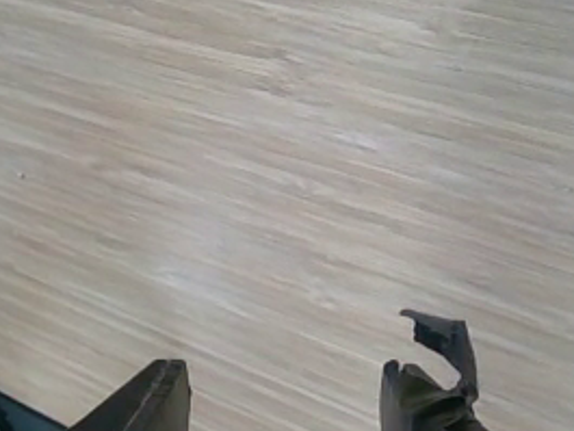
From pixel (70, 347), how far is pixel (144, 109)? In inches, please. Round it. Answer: Approx. 7 inches
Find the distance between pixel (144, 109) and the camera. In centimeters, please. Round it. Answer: Approx. 31 centimeters
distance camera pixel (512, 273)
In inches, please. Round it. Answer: Approx. 10 inches
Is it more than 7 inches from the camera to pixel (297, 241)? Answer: Yes
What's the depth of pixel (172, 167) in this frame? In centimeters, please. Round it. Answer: Approx. 32 centimeters
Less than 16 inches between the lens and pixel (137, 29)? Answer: Yes
